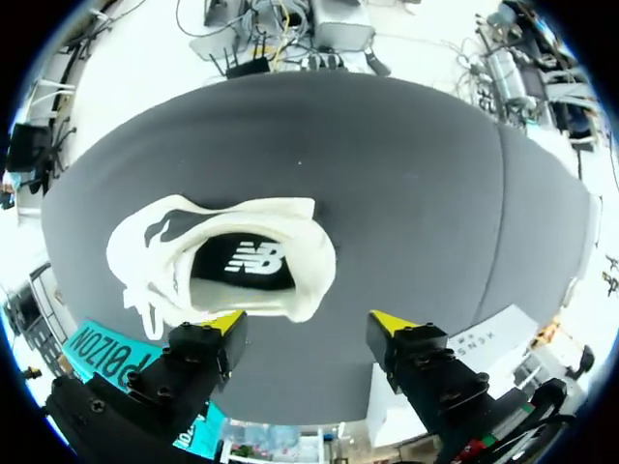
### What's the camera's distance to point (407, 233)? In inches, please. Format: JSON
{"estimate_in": 8.7}

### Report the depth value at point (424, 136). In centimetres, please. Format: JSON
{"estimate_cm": 19.0}

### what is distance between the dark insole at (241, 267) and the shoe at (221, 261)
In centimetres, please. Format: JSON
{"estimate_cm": 2.1}

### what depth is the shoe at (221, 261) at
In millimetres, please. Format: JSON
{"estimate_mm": 182}

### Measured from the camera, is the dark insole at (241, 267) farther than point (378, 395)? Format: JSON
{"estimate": false}

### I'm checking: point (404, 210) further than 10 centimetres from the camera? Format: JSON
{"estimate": true}

